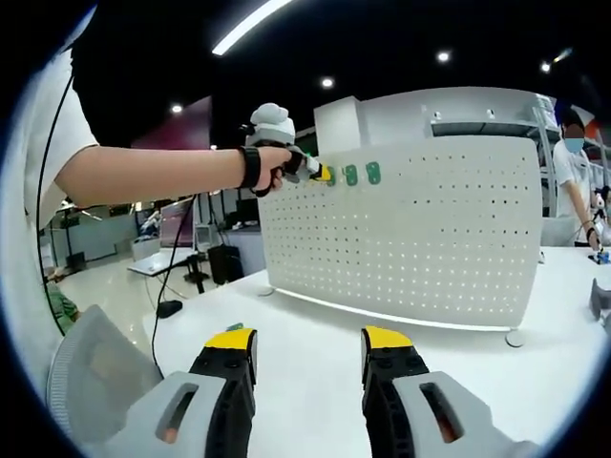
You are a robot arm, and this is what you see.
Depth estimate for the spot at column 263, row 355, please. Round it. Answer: Around 33 cm
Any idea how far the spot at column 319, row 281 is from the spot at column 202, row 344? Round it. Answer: Around 33 cm
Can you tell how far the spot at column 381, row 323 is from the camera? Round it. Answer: Around 39 cm
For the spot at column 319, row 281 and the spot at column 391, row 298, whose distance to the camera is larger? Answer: The spot at column 319, row 281
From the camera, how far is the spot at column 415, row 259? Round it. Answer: Around 35 cm
